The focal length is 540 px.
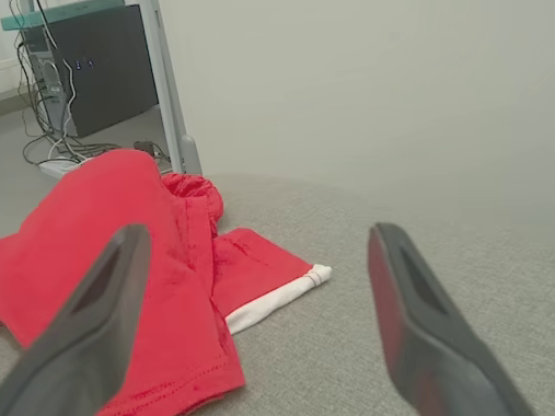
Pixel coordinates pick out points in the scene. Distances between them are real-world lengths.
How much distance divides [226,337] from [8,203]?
5.586ft

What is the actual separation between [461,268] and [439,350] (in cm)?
29.6

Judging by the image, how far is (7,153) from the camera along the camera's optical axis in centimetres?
221.9

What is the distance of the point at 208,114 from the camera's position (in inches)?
42.30

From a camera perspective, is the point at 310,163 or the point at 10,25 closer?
the point at 310,163

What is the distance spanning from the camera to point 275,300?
0.33 m

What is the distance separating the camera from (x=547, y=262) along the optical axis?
363 mm

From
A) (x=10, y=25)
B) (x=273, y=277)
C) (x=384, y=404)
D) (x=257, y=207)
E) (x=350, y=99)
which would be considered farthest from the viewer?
(x=10, y=25)

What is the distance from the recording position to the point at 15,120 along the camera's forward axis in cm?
270.8

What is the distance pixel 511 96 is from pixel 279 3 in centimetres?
37.8

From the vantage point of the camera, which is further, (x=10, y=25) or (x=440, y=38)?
(x=10, y=25)

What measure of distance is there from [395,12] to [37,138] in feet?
6.72

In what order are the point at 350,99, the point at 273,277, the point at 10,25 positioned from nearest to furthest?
1. the point at 273,277
2. the point at 350,99
3. the point at 10,25

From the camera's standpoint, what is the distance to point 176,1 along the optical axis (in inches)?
39.03

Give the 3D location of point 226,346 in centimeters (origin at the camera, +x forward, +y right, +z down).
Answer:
(29.3, -2.8, 7.4)

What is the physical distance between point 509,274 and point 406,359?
295 mm

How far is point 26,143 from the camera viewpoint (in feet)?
7.62

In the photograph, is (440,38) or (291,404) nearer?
(291,404)

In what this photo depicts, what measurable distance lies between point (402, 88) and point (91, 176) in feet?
1.66

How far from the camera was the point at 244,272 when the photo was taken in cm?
37.0

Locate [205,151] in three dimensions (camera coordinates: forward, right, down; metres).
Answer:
(1.141, -0.154, -0.121)

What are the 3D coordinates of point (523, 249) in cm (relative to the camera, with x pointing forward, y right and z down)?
(38.5, 17.0, 2.8)

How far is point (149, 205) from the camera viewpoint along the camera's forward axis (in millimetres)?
370
